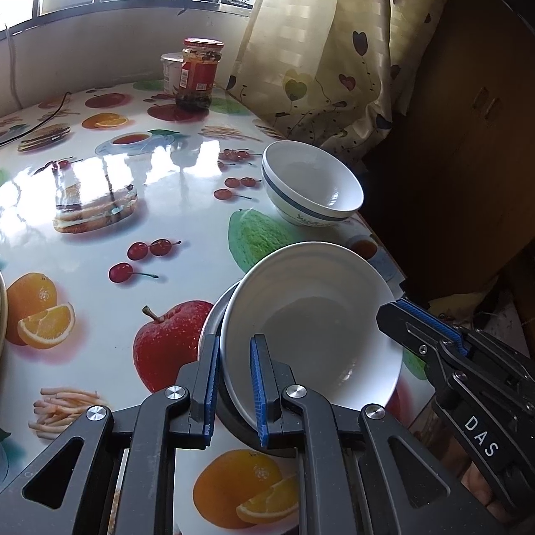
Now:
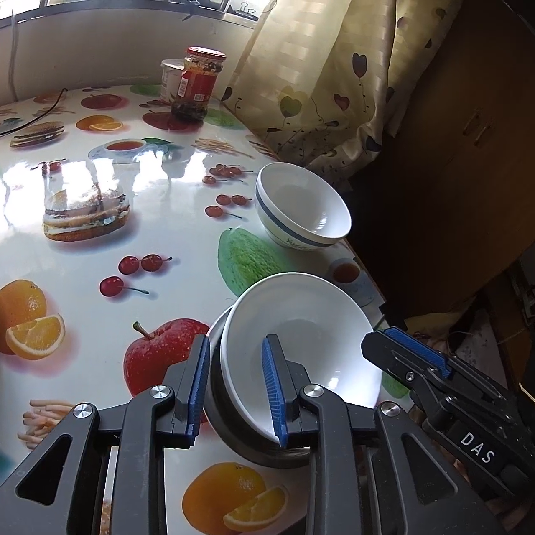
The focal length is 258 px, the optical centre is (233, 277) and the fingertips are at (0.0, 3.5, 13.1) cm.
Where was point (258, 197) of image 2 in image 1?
[266, 176]
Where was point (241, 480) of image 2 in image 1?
[256, 468]
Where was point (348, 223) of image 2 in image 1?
[360, 196]
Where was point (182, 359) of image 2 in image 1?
[192, 343]
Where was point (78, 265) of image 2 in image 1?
[88, 254]
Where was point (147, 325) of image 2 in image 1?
[157, 309]
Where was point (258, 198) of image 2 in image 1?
[265, 177]
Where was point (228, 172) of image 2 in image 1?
[236, 156]
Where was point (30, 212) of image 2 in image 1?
[40, 208]
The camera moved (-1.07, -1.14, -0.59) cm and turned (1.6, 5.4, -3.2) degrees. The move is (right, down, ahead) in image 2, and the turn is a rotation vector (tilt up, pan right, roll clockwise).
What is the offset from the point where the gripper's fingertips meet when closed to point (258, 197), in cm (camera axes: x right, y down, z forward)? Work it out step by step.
Same point in image 1: (266, 176)
Lens distortion: small
With the camera's turn undone = (266, 176) rotated by (-1.6, -5.4, 3.2) degrees = (247, 186)
Disparity in x = 247 - 258 = -11 px
Pixels from centre = 247 - 233 = 14 px
Depth = (focal length * move right - pixels from centre * move ahead) / disparity = (258 * (-1.07) - 14 * (-0.59)) / (-11) = (-276.06 - (-8.26)) / (-11) = -267.8 / (-11) = 24.3 cm
Right of the camera ≈ 2.5 cm
Down from the camera ≈ -7.9 cm
From the fingertips = (right, down, depth) - fingertips = (2.5, -7.9, 24.3) - (0.0, 3.5, 13.1) = (2.5, -11.4, 11.2) cm
If I closed now, would that point be between the fingertips? no
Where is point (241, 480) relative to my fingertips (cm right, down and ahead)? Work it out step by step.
Same point in image 1: (256, 468)
Lens distortion: large, but it mostly cancels out here
With the camera's turn undone = (256, 468) rotated by (-1.6, -5.4, 3.2) degrees = (221, 479)
Disparity in x = 221 - 241 = -20 px
Pixels from centre = 221 - 233 = -12 px
Depth = (focal length * move right - pixels from centre * move ahead) / disparity = (258 * (-1.07) - (-12) * (-0.59)) / (-20) = (-276.06 - 7.08) / (-20) = -283.14 / (-20) = 14.2 cm
Right of the camera ≈ 0.6 cm
Down from the camera ≈ 14.5 cm
From the fingertips = (right, down, depth) - fingertips = (0.6, 14.5, 14.2) - (0.0, 3.5, 13.1) = (0.6, 11.0, 1.1) cm
If I closed now, would that point be between the fingertips? no
